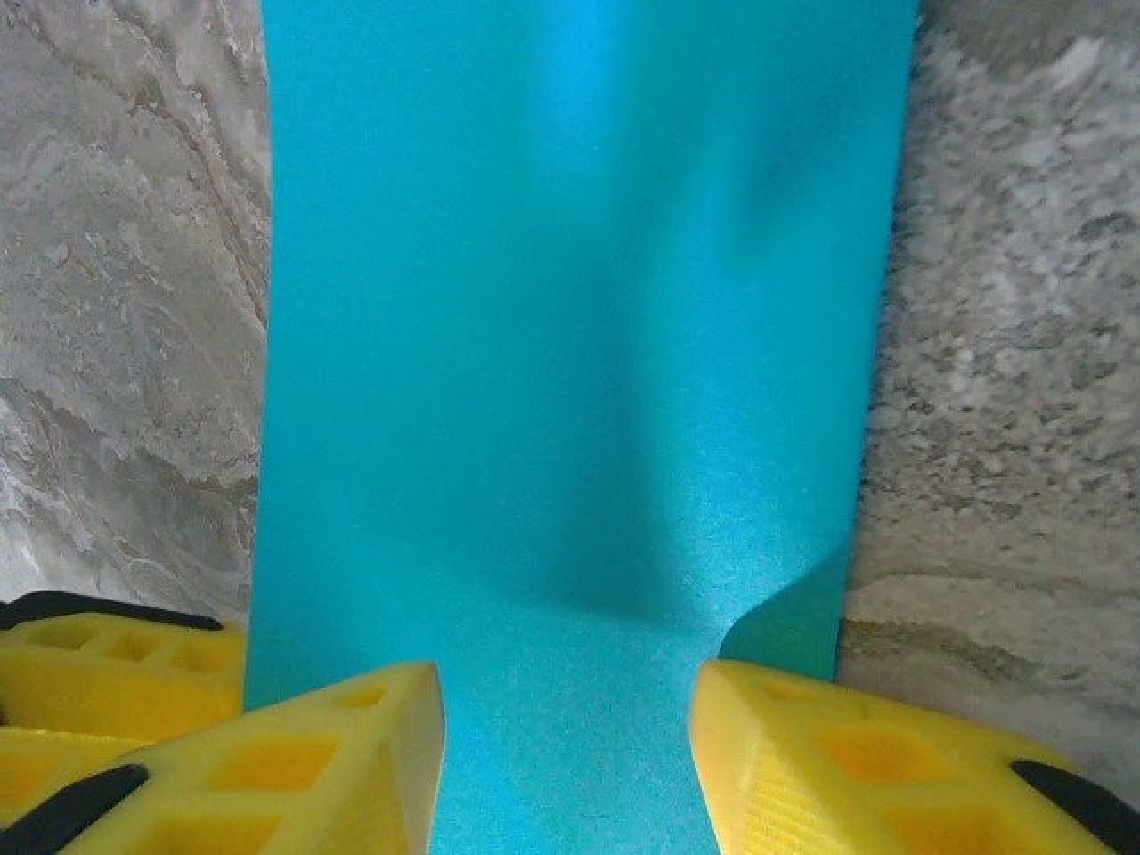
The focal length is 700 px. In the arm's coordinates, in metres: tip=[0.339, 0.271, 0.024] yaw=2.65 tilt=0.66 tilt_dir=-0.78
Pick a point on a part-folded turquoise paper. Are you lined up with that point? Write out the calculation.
Part-folded turquoise paper: at (579, 230)
Going straight down, the gripper lands at: (615, 661)
Error right in the image ≈ -0.003 m
Error up in the image ≈ 0.059 m
Image right, in the arm's axes = (cos(yaw), sin(yaw)) = (cos(2.65), sin(2.65)) = (-0.882, 0.472)
Image up, in the arm's axes = (-sin(yaw), cos(yaw)) = (-0.472, -0.882)
Move = error right × image right + error up × image up = -0.003 × (-0.882, 0.472) + 0.059 × (-0.472, -0.882) = (-0.025, -0.053) m
Target = tip + move = (0.339, 0.271) + (-0.025, -0.053) = (0.314, 0.218) m
Length of the move = √((-0.025)² + (-0.053)²) = 0.059 m
Lined up (within 0.02 m)? 0.059 ≥ 0.02, so no
